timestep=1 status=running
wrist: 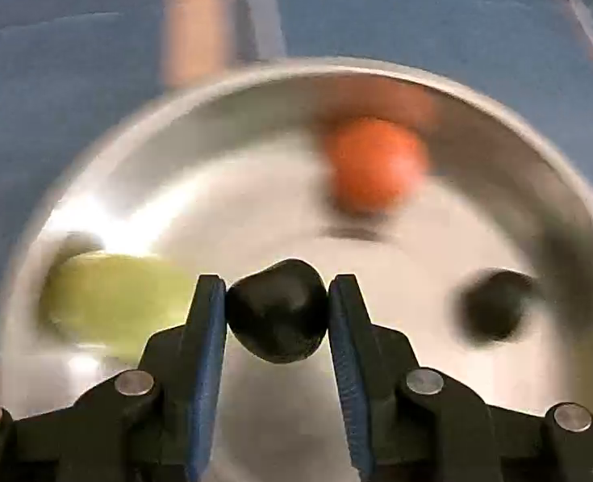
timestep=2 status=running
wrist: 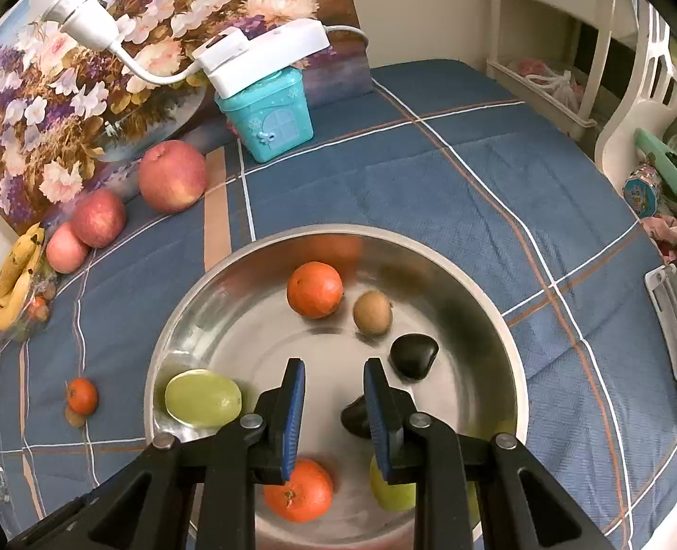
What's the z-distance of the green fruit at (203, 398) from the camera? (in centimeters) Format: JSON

{"answer_cm": 14.5}

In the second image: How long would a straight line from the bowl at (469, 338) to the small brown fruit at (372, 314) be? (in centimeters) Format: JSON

{"answer_cm": 6.1}

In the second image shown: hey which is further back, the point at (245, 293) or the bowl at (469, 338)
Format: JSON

{"answer": "point at (245, 293)"}

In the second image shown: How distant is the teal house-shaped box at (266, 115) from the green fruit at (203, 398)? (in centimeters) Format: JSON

{"answer_cm": 24.1}

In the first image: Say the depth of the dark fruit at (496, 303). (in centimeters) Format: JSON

{"answer_cm": 17.2}

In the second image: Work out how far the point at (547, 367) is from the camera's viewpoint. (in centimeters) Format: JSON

{"answer_cm": 14.8}

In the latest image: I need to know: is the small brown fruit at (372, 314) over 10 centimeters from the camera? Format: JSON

{"answer": true}

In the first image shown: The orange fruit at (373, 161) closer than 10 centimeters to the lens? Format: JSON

{"answer": false}

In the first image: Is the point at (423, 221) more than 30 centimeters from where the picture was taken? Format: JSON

{"answer": false}

